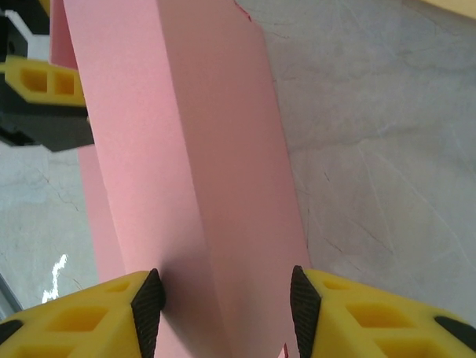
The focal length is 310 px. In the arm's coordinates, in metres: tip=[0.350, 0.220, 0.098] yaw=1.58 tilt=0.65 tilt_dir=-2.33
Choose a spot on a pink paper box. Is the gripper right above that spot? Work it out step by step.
Pink paper box: at (195, 186)
Where the gripper would land: (225, 286)
Offset right in the image ≈ -0.004 m
Offset up in the image ≈ 0.031 m
Image right, in the arm's axes = (cos(yaw), sin(yaw)) = (cos(1.58), sin(1.58)) = (-0.009, 1.000)
Image up, in the arm's axes = (-sin(yaw), cos(yaw)) = (-1.000, -0.009)
Move = offset right × image right + offset up × image up = -0.004 × (-0.009, 1.000) + 0.031 × (-1.000, -0.009) = (-0.031, -0.004) m
Target = tip + move = (0.350, 0.220) + (-0.031, -0.004) = (0.319, 0.216) m
Distance to move = √((-0.031)² + (-0.004)²) = 0.031 m
Lined up (within 0.02 m)? 0.031 ≥ 0.02, so no
